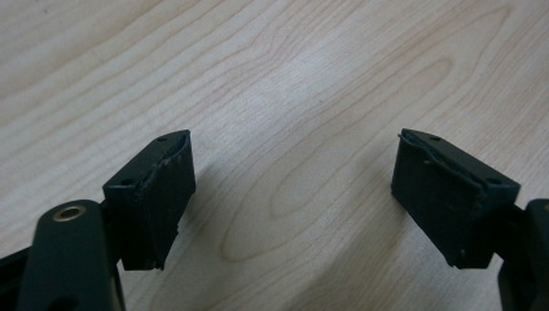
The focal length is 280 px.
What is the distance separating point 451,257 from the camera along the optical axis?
7.2 cm

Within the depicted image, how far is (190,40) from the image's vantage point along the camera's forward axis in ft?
0.429

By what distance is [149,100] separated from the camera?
0.118 metres

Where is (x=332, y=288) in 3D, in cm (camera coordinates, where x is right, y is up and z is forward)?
(1.9, -4.3, 9.1)

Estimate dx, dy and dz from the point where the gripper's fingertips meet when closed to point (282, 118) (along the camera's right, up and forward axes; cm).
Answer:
(-0.7, 1.7, 0.3)

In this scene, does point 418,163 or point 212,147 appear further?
point 212,147

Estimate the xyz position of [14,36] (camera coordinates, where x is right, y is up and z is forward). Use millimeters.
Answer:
(-123, 56, 132)

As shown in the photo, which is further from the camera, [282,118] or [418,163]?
[282,118]

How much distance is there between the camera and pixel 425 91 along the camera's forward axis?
0.392 feet

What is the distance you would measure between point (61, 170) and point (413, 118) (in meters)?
0.140

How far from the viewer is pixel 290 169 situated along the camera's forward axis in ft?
0.349

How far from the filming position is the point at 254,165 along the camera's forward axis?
0.352ft

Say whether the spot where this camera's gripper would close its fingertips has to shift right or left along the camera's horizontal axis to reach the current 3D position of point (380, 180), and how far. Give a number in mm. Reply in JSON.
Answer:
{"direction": "right", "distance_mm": 29}

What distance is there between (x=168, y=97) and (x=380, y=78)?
91 mm

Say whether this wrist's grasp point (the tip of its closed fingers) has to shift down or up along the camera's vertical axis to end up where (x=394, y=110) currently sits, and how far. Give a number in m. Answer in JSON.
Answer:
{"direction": "up", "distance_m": 0.021}

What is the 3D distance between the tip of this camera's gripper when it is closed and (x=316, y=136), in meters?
0.012

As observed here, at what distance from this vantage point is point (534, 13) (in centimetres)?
13.6

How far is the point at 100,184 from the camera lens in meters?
0.105

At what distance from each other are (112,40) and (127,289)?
0.109m

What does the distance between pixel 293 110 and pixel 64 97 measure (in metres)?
0.098

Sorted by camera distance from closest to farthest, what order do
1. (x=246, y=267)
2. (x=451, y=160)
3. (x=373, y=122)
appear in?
(x=451, y=160)
(x=246, y=267)
(x=373, y=122)

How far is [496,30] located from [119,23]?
0.591ft

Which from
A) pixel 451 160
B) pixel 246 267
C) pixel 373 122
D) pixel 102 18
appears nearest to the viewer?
pixel 451 160

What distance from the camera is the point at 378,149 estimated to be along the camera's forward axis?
109 millimetres

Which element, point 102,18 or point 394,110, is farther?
point 102,18

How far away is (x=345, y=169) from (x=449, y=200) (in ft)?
0.133

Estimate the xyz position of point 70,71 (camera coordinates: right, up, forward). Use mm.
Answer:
(-91, 37, 124)
